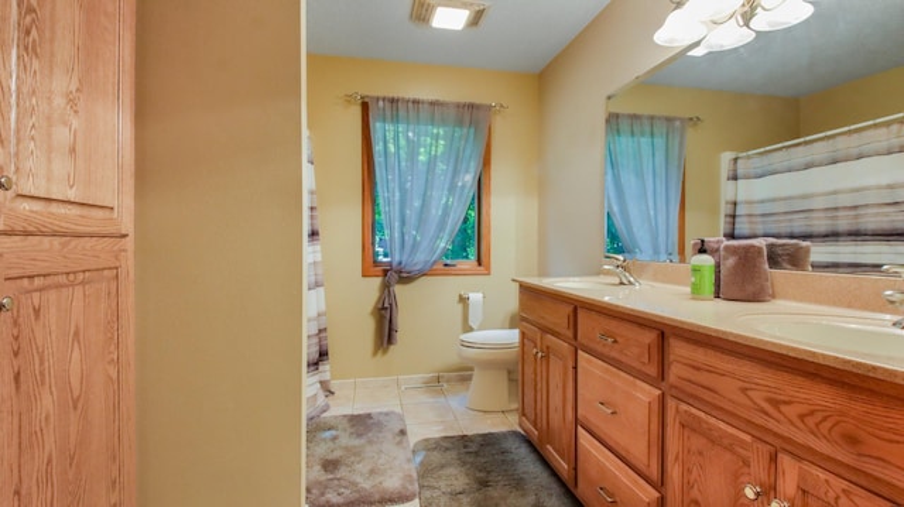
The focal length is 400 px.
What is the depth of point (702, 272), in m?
1.394
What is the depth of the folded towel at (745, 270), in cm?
131.6
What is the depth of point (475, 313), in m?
2.902
